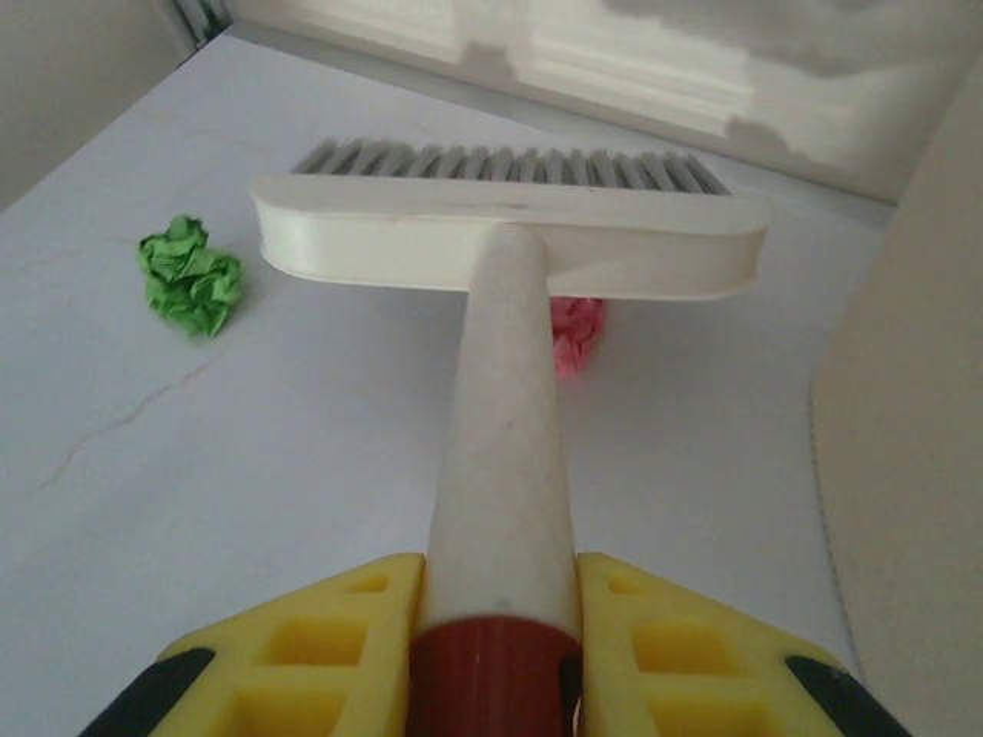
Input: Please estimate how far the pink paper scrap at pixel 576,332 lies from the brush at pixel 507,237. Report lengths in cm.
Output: Approximately 12.0 centimeters.
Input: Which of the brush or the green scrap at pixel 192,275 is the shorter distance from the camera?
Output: The brush.
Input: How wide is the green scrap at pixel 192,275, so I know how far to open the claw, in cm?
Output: Approximately 5.2 centimeters.
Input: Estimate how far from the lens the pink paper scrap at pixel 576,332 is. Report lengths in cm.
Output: Approximately 26.9 centimeters.
